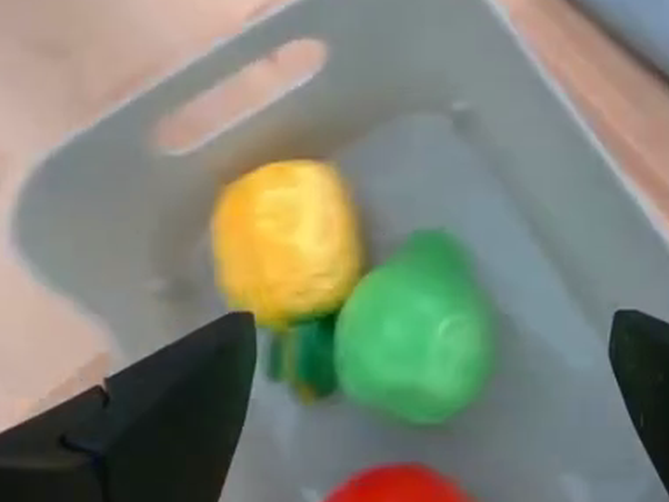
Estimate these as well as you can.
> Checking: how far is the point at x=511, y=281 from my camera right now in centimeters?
19.4 centimeters
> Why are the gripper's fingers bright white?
They aren't white; they're black.
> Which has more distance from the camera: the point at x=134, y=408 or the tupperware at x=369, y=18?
The tupperware at x=369, y=18
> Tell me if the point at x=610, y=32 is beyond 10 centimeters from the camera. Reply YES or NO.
YES
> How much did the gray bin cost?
Can't tell from the photo.
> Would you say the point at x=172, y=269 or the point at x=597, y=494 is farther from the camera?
The point at x=172, y=269
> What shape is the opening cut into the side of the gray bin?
It is a long, narrow slot with rounded ends.
